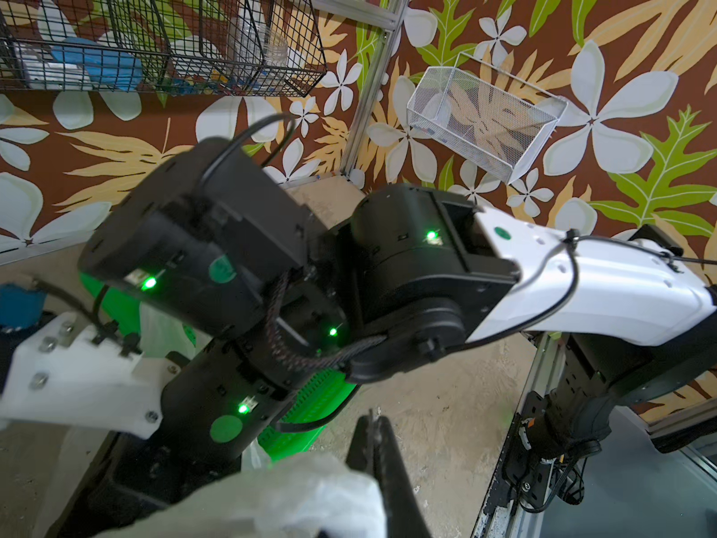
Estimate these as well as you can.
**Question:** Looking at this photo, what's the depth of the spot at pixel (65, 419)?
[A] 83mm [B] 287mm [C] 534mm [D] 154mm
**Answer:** D

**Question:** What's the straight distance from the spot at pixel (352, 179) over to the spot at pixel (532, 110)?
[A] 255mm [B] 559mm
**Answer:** B

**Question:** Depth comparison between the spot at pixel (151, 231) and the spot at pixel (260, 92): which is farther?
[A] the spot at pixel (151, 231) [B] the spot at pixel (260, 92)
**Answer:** B

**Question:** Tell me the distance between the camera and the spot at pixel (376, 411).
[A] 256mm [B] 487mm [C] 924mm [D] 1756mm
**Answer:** B

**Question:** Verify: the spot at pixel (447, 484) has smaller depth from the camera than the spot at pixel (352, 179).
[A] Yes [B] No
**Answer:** A

